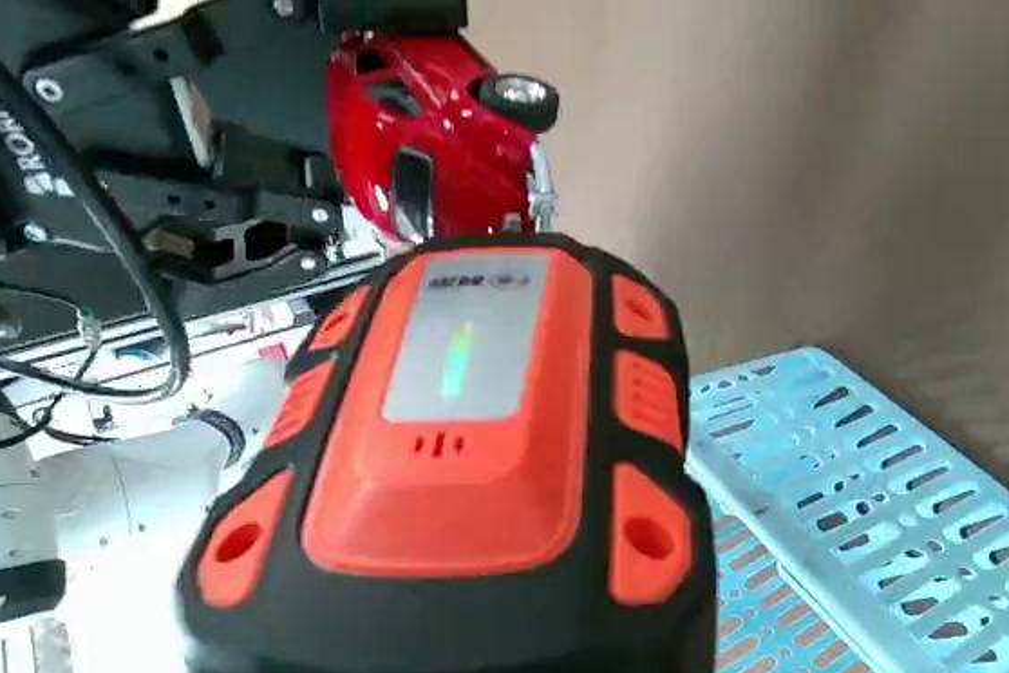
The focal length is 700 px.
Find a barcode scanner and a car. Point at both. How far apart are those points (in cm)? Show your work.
Barcode scanner: pixel (467, 521), depth ≈ 7.7 cm
Car: pixel (431, 152), depth ≈ 14.7 cm
Gap across the image ≈ 7.1 cm
Depth gap = 14.7 - 7.7 = 7.0 cm
Distance = sqrt(gap across the image^2 + depth gap^2) = sqrt(7.1^2 + 7.0^2) = 10.0 cm
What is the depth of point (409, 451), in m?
0.084
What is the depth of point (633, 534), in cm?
8.2
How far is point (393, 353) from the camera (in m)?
0.097
